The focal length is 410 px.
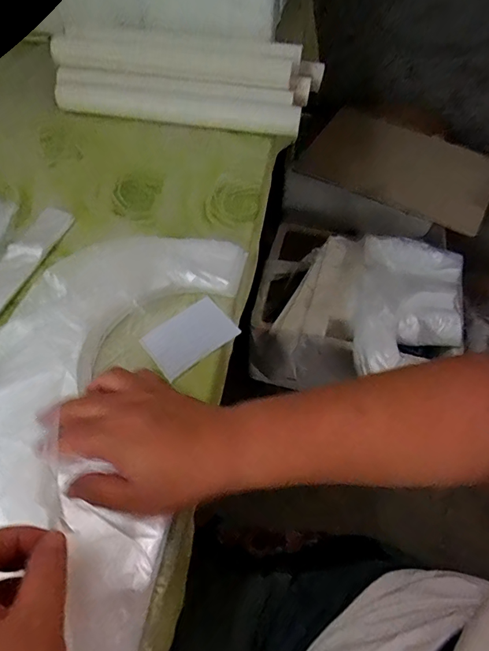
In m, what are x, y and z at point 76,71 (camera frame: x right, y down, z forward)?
(-0.250, -0.378, 0.606)

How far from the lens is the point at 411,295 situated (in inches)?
34.66

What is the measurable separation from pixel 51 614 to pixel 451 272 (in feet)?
3.04

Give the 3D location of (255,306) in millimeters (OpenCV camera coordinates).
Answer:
(25, -41, 890)

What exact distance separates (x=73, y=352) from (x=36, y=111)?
426 millimetres

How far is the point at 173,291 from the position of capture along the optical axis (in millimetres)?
435

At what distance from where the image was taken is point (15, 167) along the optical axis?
1.786 ft

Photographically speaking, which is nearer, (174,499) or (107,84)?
(174,499)

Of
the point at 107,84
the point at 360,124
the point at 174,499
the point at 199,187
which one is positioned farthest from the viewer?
the point at 360,124

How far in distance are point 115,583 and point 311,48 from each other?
106.4cm

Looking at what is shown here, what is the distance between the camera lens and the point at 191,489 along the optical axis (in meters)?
0.28

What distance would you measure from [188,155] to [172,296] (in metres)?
0.24

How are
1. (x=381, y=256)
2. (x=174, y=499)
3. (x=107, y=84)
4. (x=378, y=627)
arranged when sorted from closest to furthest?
(x=174, y=499) < (x=378, y=627) < (x=107, y=84) < (x=381, y=256)

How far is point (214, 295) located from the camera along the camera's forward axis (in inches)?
17.32

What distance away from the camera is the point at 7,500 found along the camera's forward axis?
313 mm

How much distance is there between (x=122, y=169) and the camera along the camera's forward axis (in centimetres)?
54.6

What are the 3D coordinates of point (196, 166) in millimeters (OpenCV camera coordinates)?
(-65, -216, 553)

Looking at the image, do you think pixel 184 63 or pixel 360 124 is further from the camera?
pixel 360 124

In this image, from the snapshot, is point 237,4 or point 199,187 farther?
point 237,4

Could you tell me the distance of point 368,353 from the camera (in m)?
0.84

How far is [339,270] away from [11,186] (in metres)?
0.63

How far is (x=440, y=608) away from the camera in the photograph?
12.42 inches

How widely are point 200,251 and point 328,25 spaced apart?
3.479 ft
